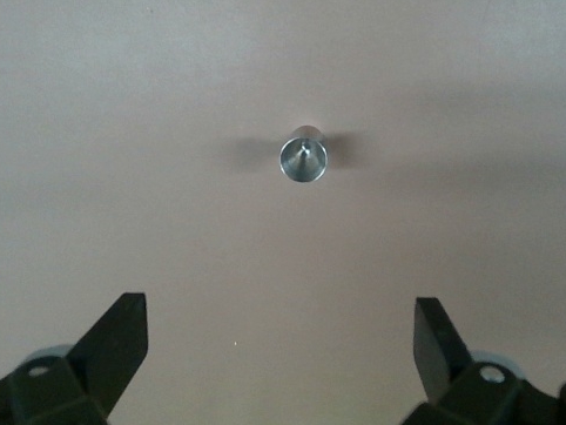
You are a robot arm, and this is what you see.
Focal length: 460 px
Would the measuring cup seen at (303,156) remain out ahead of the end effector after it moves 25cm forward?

Yes.

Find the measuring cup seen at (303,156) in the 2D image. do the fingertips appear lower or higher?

Lower.

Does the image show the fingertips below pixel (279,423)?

No.

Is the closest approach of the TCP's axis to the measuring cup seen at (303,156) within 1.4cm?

No.

